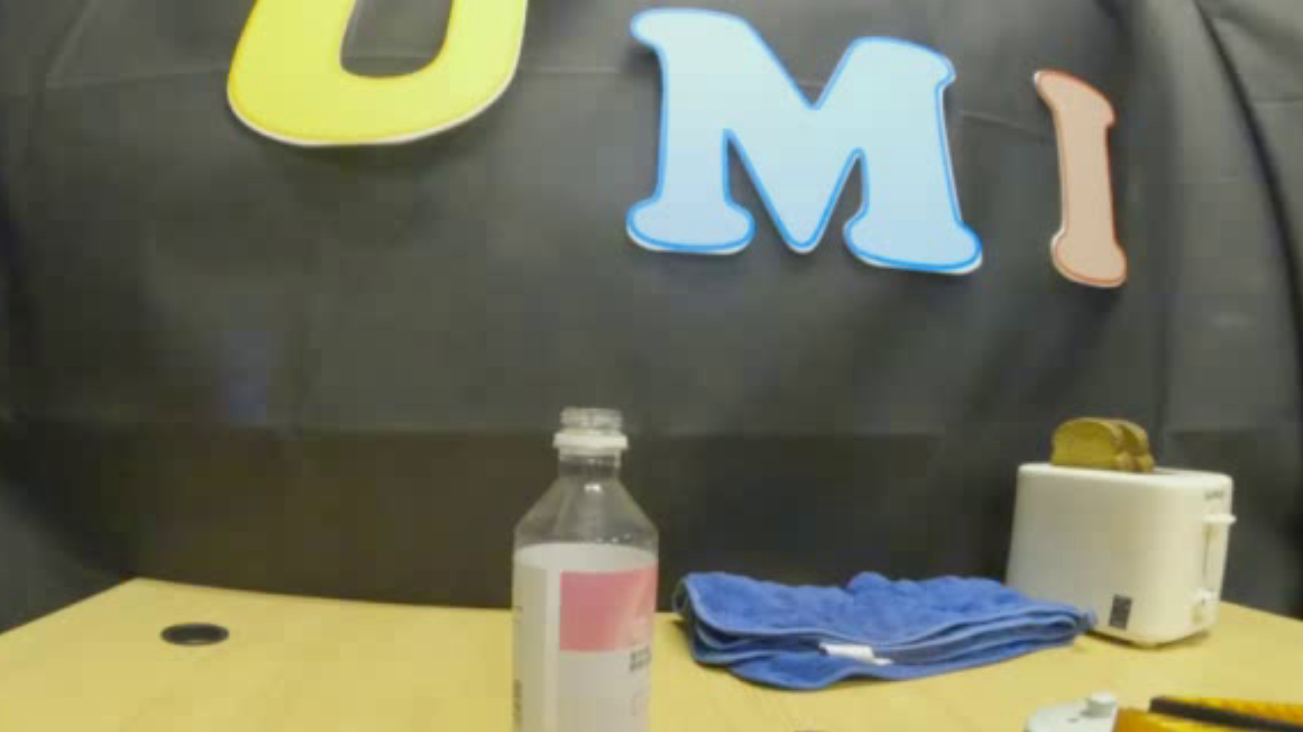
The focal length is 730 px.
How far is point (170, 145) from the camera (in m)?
0.667
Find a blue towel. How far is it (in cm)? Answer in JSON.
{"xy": [794, 636], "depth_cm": 54.3}
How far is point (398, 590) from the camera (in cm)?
69.3
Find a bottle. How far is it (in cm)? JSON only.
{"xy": [581, 533], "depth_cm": 30.2}
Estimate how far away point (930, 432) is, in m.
0.742
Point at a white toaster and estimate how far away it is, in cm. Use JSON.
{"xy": [1120, 533], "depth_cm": 56.9}
